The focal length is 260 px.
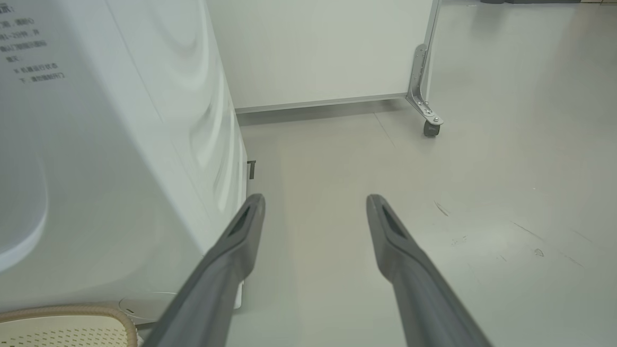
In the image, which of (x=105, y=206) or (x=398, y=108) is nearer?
(x=105, y=206)

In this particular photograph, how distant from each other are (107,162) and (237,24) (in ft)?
1.999

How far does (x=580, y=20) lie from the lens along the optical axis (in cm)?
178.9

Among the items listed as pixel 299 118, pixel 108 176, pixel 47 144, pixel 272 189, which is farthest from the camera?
pixel 299 118

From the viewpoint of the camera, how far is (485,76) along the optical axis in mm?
1110

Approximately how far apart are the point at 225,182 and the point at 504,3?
2.963 m

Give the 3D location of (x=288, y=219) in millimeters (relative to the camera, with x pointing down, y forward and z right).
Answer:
(102, 581, -45)

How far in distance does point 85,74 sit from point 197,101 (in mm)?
189

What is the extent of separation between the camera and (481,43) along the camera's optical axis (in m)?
1.440

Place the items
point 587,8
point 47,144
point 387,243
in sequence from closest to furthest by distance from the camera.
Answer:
1. point 387,243
2. point 47,144
3. point 587,8

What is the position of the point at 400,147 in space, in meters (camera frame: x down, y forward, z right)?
(-0.078, 0.769, 0.270)

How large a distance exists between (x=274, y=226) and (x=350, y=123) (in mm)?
470

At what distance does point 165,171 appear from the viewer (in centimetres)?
22.3

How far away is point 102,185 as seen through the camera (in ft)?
0.681

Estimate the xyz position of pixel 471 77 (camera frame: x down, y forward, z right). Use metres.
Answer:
(-0.411, 1.109, 0.693)

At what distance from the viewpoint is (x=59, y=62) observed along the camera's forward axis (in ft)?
0.476

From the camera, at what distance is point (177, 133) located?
260 mm

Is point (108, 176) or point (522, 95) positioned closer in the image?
point (108, 176)

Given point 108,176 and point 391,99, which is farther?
point 391,99

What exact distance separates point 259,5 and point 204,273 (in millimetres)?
740

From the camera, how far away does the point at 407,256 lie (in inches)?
2.96

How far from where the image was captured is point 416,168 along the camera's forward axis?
2.283 ft

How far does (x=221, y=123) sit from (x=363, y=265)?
1.201 ft
